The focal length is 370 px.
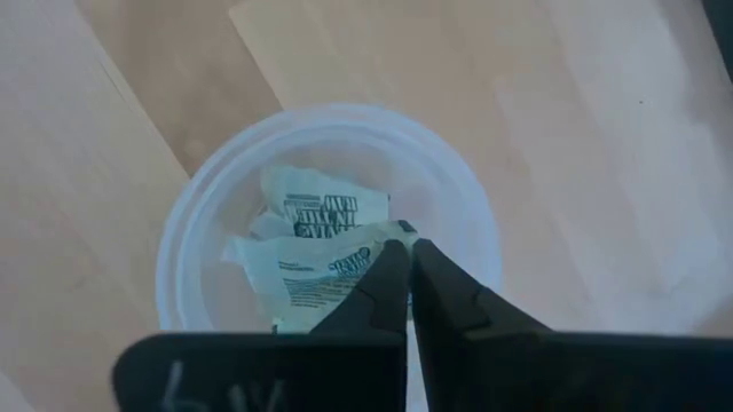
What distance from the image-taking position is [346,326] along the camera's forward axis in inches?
2.37

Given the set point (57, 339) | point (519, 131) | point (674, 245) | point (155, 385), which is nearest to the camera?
point (155, 385)

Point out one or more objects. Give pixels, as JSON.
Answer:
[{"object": "sachet", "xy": [315, 275]}]

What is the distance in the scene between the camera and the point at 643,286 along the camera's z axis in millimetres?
198

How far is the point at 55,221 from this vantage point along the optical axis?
13.5 centimetres

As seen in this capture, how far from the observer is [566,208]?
0.186 metres

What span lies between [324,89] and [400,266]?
0.099 meters

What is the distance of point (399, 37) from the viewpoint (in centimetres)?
16.6

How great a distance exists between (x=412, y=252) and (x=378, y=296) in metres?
0.030

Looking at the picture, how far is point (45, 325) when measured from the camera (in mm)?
133

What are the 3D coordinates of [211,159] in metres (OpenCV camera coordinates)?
(-0.062, -0.019, 0.149)

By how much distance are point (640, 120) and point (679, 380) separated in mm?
210

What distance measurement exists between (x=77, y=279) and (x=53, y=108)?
64mm

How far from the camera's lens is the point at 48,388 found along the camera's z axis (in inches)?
5.25

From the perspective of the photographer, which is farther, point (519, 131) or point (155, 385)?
point (519, 131)

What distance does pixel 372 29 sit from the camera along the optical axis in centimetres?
16.3

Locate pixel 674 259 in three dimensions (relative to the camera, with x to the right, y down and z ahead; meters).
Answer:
(0.170, 0.029, 0.204)

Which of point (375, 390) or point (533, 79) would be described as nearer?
point (375, 390)
